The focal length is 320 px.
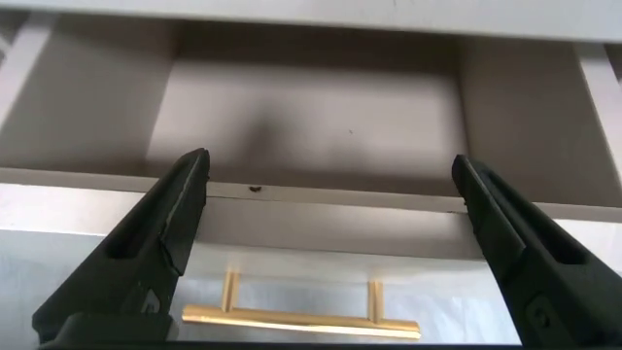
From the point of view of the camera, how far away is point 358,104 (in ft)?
1.099

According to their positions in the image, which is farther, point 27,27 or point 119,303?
point 27,27

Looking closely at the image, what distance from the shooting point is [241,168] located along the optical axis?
0.298 meters

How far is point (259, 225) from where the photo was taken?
4.80 inches

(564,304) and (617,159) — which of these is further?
(617,159)

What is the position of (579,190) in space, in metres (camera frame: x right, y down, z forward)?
(0.152, 0.009, 0.177)

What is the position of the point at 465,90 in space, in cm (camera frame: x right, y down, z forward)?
(16.0, -8.6, 32.5)

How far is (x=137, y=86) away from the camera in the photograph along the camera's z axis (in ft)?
0.935

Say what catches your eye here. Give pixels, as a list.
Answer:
- gold handle (302, 316)

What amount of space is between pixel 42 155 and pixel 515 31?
280 millimetres

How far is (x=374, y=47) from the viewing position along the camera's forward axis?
358 mm

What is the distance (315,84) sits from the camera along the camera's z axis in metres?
0.343

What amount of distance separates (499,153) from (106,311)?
0.272m

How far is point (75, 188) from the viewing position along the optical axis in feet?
0.401

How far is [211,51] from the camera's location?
35.7 centimetres

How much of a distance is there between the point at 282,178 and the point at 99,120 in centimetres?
15.3

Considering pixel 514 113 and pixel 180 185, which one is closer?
pixel 180 185

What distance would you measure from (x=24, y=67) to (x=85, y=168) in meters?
0.072
